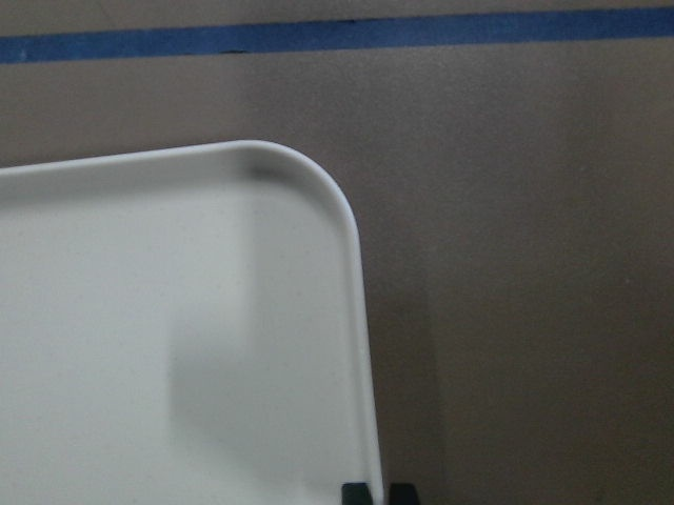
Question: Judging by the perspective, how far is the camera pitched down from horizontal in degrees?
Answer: 84

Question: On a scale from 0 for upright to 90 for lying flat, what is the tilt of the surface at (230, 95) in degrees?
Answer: 90

